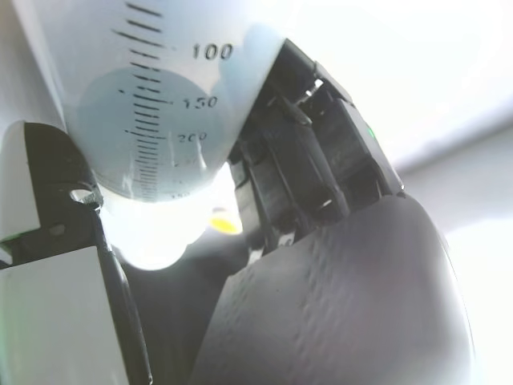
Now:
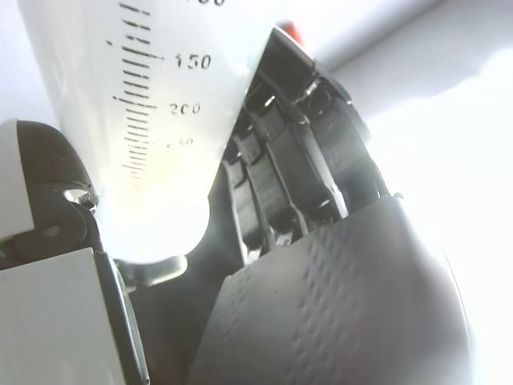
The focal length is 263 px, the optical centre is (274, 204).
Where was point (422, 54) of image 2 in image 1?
[489, 176]
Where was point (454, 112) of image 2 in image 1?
out of view
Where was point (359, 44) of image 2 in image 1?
[417, 163]
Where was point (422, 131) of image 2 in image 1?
[501, 255]
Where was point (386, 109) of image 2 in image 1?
[455, 227]
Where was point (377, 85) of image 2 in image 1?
[440, 201]
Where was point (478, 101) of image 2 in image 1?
out of view
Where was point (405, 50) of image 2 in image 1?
[469, 171]
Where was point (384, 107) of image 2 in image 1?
[451, 224]
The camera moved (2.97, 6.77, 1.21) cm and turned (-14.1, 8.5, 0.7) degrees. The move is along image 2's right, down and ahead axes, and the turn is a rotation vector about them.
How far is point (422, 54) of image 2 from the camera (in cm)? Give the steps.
Same point in image 1: (489, 176)
Lens distortion: small
Without the rotation = (489, 176) rotated by (14.1, -8.5, -0.7) degrees = (439, 112)
Shift in y = 112 − 54 = 58 px
Pixels from centre = 112 − 204 = -92 px
Depth = (focal length × move down − pixels from centre × move ahead) / shift = (263 × 6.77 − (-92) × 1.21) / 58 = (1780.51 − (-111.32)) / 58 = 1891.83 / 58 = 32.6 cm
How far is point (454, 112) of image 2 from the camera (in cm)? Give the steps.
Same point in image 1: out of view, so can't triangulate
Depth by eye ≈ 30.8 cm
